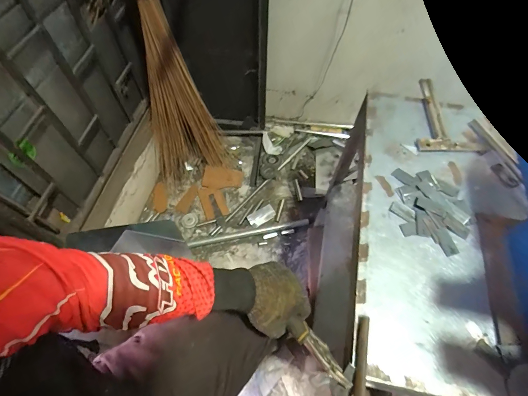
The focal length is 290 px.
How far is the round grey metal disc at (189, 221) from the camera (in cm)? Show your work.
Edge pixels: (181, 220), (198, 220)
Actual span ≈ 6.5 cm
Span in the image = 198 - 181 = 17 px
Depth = focal length × actual span / span in the image = 290 × 6.5 / 17 = 110.9 cm
